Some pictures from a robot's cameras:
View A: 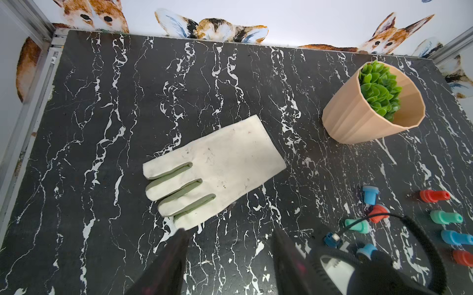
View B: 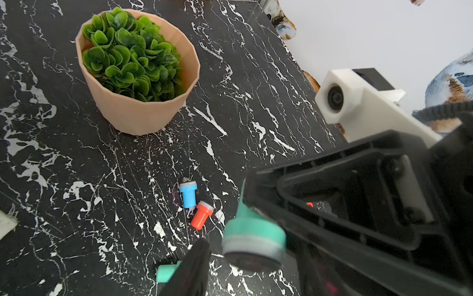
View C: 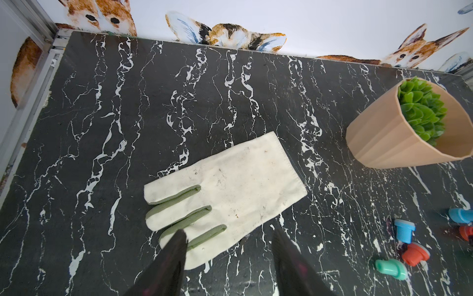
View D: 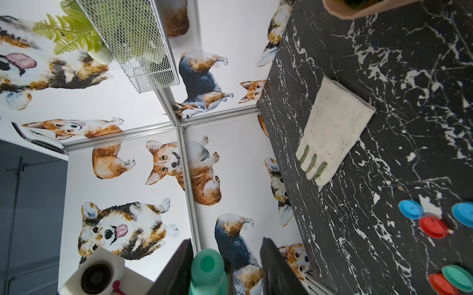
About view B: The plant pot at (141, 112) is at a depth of twenty-six centimetres.
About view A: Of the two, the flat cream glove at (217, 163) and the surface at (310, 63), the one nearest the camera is the flat cream glove at (217, 163).
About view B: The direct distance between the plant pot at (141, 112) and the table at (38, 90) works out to eighteen centimetres.
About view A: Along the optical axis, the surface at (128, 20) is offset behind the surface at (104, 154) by ten centimetres.
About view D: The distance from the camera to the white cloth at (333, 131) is thirty-eight centimetres.
